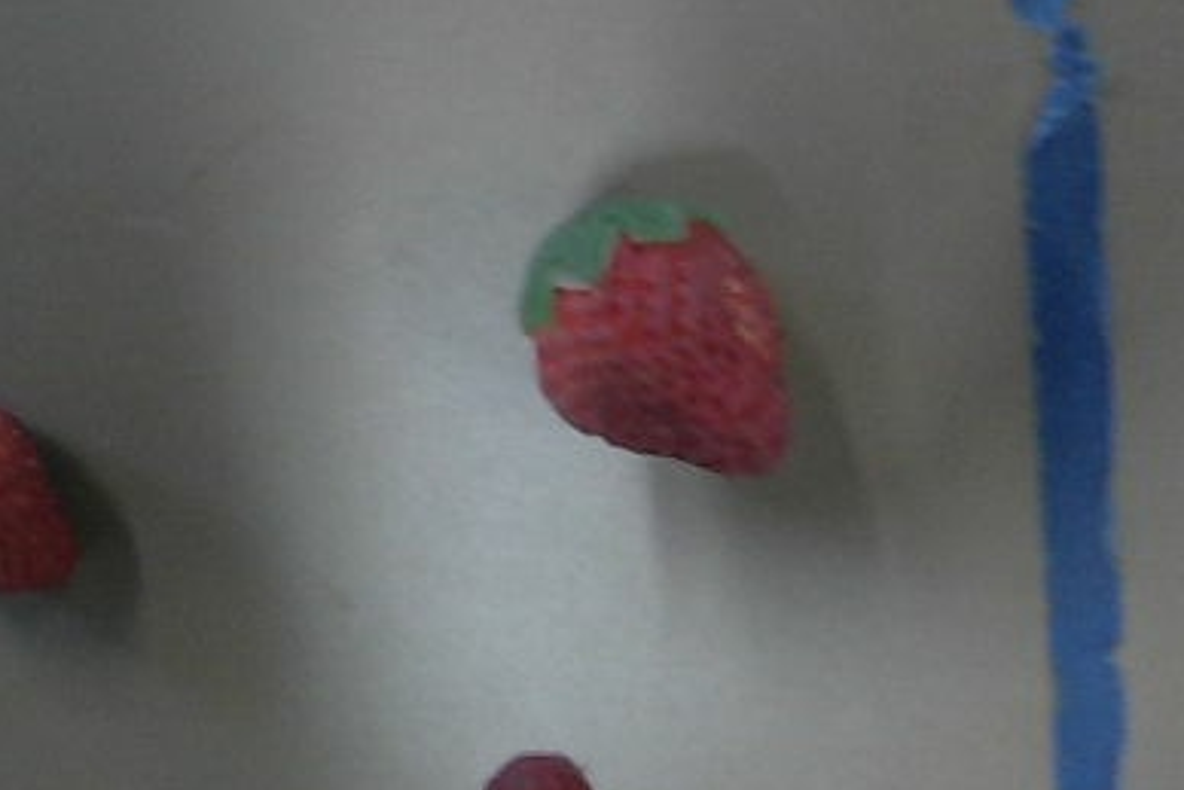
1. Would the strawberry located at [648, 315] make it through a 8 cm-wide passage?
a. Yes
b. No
a
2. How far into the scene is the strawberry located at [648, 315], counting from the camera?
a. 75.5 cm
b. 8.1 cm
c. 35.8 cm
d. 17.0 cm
d
